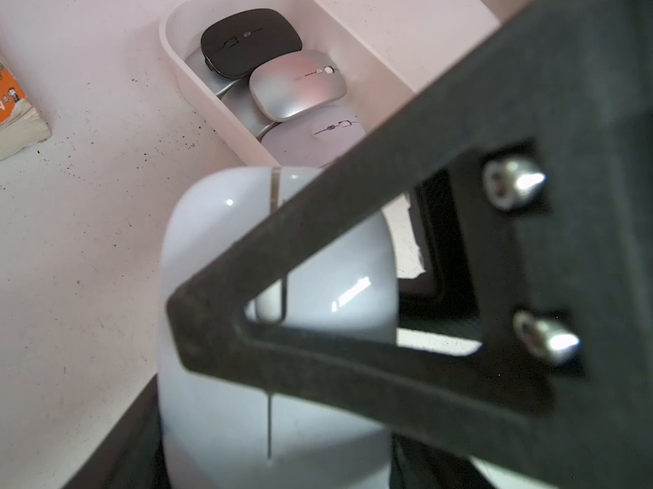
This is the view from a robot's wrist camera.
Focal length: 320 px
1. I need the width of the black mouse at x=251, y=37.
Maybe 0.06 m.
2. If I'm looking through this camera, how far away is the black mouse at x=251, y=37?
0.31 m or so.
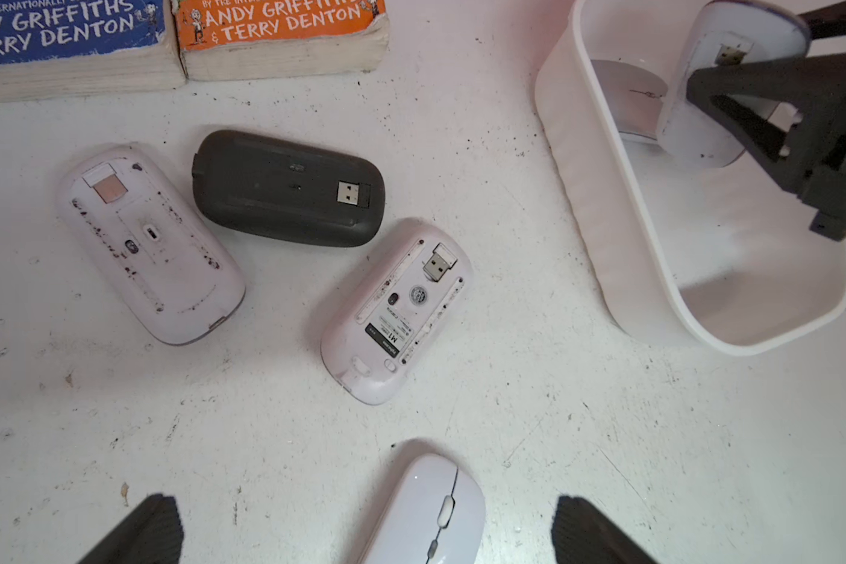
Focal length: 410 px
3. If I'm looking through this camera, how far away is the labelled white mouse at x=175, y=274?
0.21 m or so.
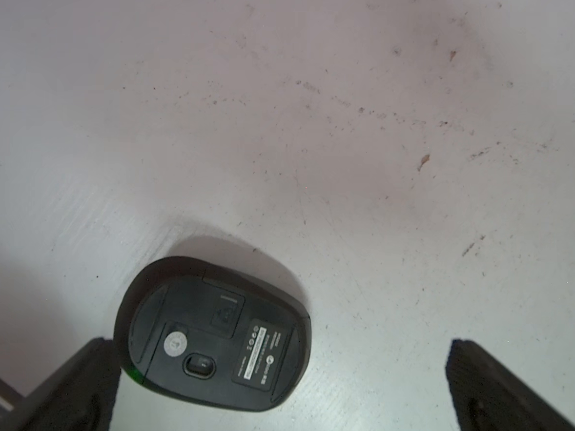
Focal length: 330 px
4. If I'm looking through this camera, how far away is the black mouse at x=211, y=339?
0.16 m or so.
